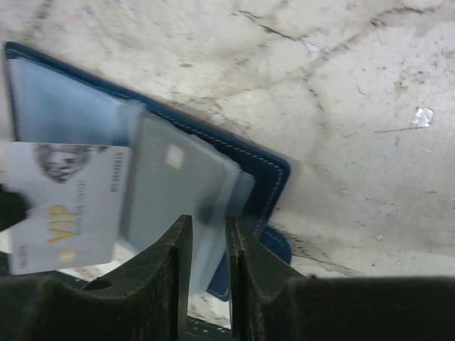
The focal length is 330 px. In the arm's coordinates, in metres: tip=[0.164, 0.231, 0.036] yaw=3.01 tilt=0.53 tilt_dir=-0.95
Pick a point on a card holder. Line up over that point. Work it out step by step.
Card holder: at (261, 164)
Spot straight below the gripper: (215, 215)
Offset right in the image ≈ 0.017 m
Offset up in the image ≈ 0.023 m
Image right, in the arm's axes = (cos(yaw), sin(yaw)) = (cos(3.01), sin(3.01)) = (-0.991, 0.131)
Image up, in the arm's axes = (-sin(yaw), cos(yaw)) = (-0.131, -0.991)
Move = offset right × image right + offset up × image up = 0.017 × (-0.991, 0.131) + 0.023 × (-0.131, -0.991) = (-0.020, -0.021) m
New position = tip + move = (0.164, 0.231) + (-0.020, -0.021) = (0.144, 0.210) m
Length of the move = √((-0.020)² + (-0.021)²) = 0.029 m
Lined up before moving (within 0.02 m)? 0.029 ≥ 0.02, so no
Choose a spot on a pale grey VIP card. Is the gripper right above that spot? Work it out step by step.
Pale grey VIP card: at (69, 177)
Spot straight below the gripper: (215, 215)
Offset right in the image ≈ -0.069 m
Offset up in the image ≈ 0.014 m
Image right, in the arm's axes = (cos(yaw), sin(yaw)) = (cos(3.01), sin(3.01)) = (-0.991, 0.131)
Image up, in the arm's axes = (-sin(yaw), cos(yaw)) = (-0.131, -0.991)
Move = offset right × image right + offset up × image up = -0.069 × (-0.991, 0.131) + 0.014 × (-0.131, -0.991) = (0.067, -0.023) m
New position = tip + move = (0.164, 0.231) + (0.067, -0.023) = (0.231, 0.208) m
Length of the move = √(0.067² + (-0.023)²) = 0.071 m
Lined up (within 0.02 m)? 0.071 ≥ 0.02, so no
